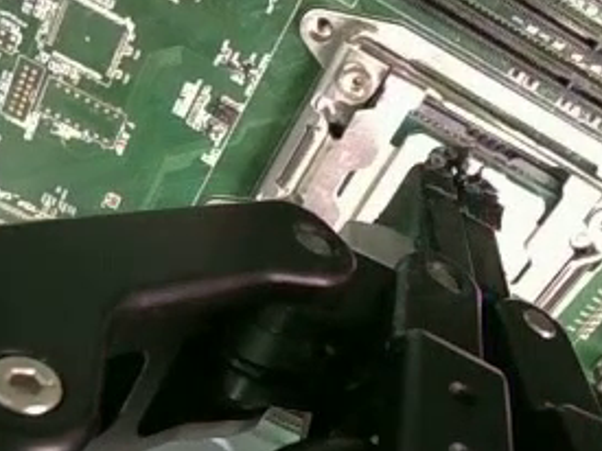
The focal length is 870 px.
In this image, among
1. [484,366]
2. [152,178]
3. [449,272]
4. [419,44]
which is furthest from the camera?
[152,178]

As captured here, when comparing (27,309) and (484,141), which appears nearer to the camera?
(27,309)

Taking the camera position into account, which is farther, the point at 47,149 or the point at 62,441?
the point at 47,149

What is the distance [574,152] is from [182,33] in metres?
0.095

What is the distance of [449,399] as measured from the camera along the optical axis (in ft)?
0.294

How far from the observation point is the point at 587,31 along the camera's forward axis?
18.4 centimetres

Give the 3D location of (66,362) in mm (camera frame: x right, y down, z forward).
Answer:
(-20, 12, 77)

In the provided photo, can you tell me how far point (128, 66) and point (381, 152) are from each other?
0.063 metres

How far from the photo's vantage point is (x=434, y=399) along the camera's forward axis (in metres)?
0.088

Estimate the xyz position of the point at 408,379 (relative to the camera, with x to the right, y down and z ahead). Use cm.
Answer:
(1.1, 1.6, 9.0)

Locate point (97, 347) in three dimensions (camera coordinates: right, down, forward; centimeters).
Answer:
(-1.8, 1.1, 8.0)

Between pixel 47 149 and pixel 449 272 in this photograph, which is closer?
pixel 449 272

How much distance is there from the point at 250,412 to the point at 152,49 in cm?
11.9

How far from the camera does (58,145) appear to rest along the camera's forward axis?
22.1cm

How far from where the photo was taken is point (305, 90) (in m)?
0.205

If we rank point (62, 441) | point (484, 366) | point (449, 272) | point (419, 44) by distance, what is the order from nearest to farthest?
point (62, 441)
point (484, 366)
point (449, 272)
point (419, 44)

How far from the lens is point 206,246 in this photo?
0.102 metres

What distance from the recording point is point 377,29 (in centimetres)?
19.3

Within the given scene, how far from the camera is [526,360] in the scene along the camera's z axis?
11.3 centimetres

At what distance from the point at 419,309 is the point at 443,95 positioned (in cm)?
9.5

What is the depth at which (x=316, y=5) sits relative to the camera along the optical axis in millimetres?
194

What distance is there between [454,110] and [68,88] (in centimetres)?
9.2

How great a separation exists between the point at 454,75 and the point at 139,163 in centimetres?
8.1
